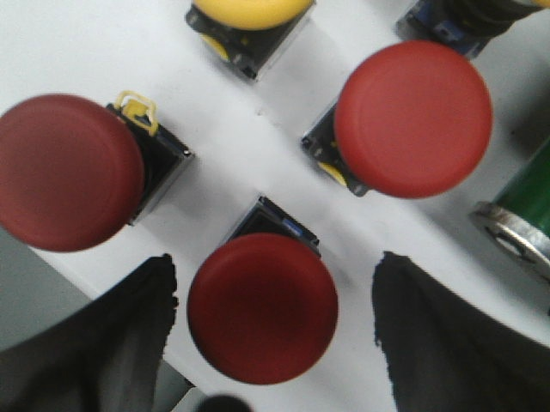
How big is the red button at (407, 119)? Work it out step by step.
True span ≈ 3.8 cm
Edges: (335, 119), (491, 119)
Span in pixels = 491 - 335 = 156 px
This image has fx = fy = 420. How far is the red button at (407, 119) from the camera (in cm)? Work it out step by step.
Distance = focal length × true span / span in pixels = 420 × 3.8 / 156 = 10.2 cm
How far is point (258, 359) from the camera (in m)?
0.105
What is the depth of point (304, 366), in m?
0.106
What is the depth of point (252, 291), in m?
0.104
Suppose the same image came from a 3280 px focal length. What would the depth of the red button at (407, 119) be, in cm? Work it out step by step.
Distance = focal length × true span / span in pixels = 3280 × 3.8 / 156 = 79.9 cm
